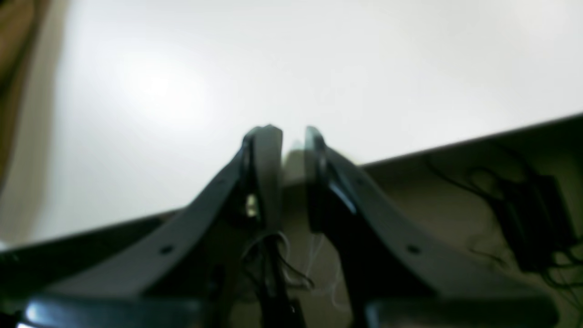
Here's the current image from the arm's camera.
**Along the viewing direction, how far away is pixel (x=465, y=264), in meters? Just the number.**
0.055

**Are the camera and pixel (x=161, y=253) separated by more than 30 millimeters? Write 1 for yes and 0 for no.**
1

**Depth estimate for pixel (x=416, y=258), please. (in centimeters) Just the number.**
5.5

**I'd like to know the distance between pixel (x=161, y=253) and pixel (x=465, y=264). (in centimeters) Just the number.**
6.8

